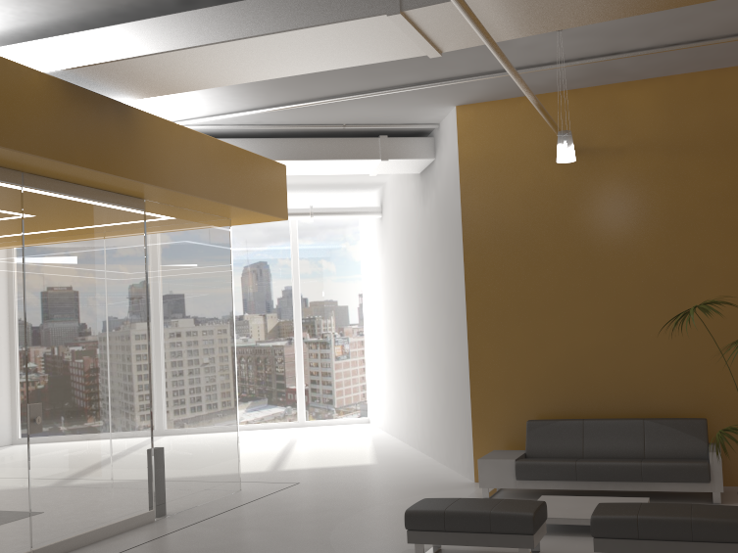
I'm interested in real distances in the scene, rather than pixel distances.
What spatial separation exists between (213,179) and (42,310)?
99.7 inches

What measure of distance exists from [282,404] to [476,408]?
8.33 m

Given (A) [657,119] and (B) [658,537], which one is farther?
(A) [657,119]

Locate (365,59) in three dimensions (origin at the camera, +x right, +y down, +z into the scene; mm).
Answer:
(-31, -1769, 7128)

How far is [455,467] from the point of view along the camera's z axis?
36.3 feet

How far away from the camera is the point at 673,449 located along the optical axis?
8.94 meters

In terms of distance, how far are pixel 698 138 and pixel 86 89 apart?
249 inches

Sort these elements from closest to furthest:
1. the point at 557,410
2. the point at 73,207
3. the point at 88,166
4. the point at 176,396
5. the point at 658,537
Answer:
1. the point at 658,537
2. the point at 88,166
3. the point at 73,207
4. the point at 176,396
5. the point at 557,410

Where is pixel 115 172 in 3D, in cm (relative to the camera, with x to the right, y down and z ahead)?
(-225, -92, 776)

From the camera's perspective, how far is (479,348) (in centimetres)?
1024

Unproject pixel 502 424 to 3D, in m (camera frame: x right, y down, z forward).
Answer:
(1.56, 1.73, 10.09)

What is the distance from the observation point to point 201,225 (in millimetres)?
9965

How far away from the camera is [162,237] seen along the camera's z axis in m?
9.22

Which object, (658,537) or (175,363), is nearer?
(658,537)

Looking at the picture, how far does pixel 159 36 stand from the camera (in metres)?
6.84

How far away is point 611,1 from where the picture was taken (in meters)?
6.19

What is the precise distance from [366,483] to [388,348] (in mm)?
5335

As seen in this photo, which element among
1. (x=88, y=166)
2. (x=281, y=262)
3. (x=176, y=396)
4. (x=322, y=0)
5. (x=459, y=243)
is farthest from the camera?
(x=281, y=262)

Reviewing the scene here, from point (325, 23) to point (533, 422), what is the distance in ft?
17.1

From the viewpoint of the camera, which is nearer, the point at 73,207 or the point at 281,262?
the point at 73,207

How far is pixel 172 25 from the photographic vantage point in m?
6.80

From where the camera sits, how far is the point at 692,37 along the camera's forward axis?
842 centimetres

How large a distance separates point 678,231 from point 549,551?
4287 millimetres
